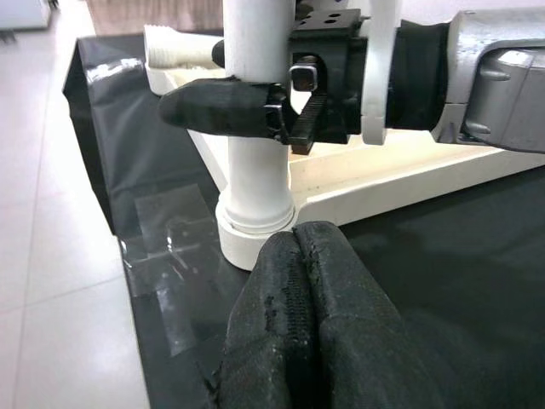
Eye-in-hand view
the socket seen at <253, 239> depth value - 226 mm
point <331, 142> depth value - 173 mm
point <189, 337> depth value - 204 mm
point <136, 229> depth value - 269 mm
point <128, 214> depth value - 284 mm
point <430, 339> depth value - 213 mm
